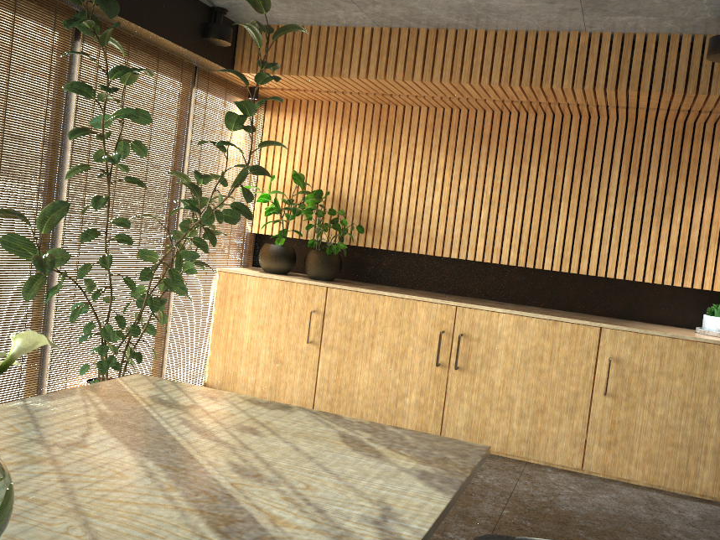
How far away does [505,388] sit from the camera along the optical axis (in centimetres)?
639

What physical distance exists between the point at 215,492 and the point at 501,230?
514 cm

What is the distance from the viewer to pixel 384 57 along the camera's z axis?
6.18 m

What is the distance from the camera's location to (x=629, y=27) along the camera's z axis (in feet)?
17.7

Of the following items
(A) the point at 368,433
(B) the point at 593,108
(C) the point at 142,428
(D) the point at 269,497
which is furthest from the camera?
(B) the point at 593,108

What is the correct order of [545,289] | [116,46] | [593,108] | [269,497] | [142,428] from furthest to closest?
[545,289]
[593,108]
[116,46]
[142,428]
[269,497]

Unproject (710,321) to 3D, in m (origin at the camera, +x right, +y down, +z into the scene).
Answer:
(2.92, 0.43, 6.18)

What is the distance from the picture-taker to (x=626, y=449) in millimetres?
6062

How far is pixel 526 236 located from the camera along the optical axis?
6.91 meters

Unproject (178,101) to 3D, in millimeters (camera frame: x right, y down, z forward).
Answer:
(-1554, -1436, 6360)

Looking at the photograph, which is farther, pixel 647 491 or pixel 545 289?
pixel 545 289

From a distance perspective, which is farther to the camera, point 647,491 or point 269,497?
point 647,491

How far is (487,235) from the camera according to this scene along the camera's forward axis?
23.1 ft

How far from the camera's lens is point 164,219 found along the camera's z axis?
6.40 m

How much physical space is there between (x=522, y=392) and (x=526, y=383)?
0.29 ft

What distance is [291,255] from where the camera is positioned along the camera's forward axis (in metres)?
7.34

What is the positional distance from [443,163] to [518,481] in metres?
3.04

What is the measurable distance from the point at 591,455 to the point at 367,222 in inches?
119

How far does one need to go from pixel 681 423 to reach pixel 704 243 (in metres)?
1.58

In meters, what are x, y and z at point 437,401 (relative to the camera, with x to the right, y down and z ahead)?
(0.69, 1.16, 6.59)

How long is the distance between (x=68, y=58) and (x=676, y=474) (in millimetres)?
5546

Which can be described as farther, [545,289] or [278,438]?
[545,289]

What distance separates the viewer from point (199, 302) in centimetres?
710
